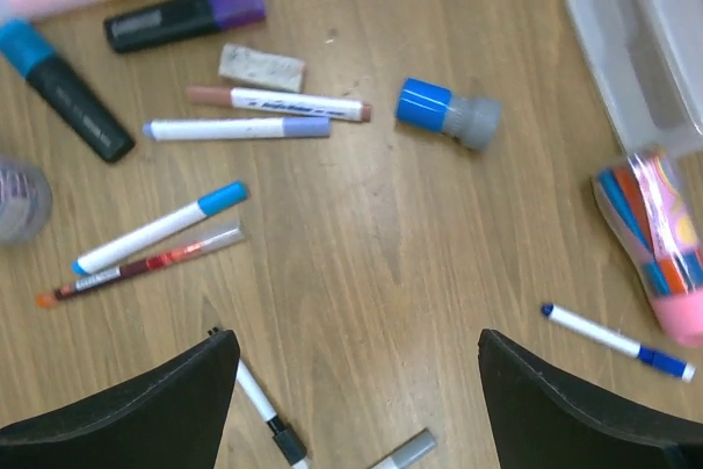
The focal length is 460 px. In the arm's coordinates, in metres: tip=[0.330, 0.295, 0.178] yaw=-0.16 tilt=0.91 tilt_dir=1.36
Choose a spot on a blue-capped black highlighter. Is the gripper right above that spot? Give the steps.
Blue-capped black highlighter: at (44, 70)
Where the gripper would land: (351, 318)
Offset right in the picture ≈ -0.194 m
Offset up in the picture ≈ 0.162 m
Picture right, in the arm's axes = (cos(yaw), sin(yaw)) = (cos(-0.16), sin(-0.16)) = (0.987, -0.159)
Picture up, in the arm's axes = (-sin(yaw), cos(yaw)) = (0.159, 0.987)
Move = offset right * picture right + offset up * picture up = -0.194 * (0.987, -0.159) + 0.162 * (0.159, 0.987) = (-0.166, 0.191) m
Goal = tip + move = (0.330, 0.295) + (-0.166, 0.191) = (0.164, 0.486) m
Distance to move = sqrt((-0.166)^2 + 0.191^2) = 0.253 m
Lined up (within 0.02 m)? 0.253 >= 0.02, so no
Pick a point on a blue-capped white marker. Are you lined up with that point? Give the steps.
Blue-capped white marker: at (656, 359)
Where the gripper would land: (351, 318)
Offset right in the picture ≈ 0.207 m
Offset up in the picture ≈ -0.031 m
Picture right, in the arm's axes = (cos(yaw), sin(yaw)) = (cos(-0.16), sin(-0.16)) = (0.987, -0.159)
Picture up, in the arm's axes = (-sin(yaw), cos(yaw)) = (0.159, 0.987)
Move = offset right * picture right + offset up * picture up = 0.207 * (0.987, -0.159) + (-0.031) * (0.159, 0.987) = (0.199, -0.064) m
Goal = tip + move = (0.330, 0.295) + (0.199, -0.064) = (0.529, 0.231) m
Distance to move = sqrt(0.199^2 + (-0.064)^2) = 0.209 m
Lined up (within 0.02 m)? 0.209 >= 0.02, so no
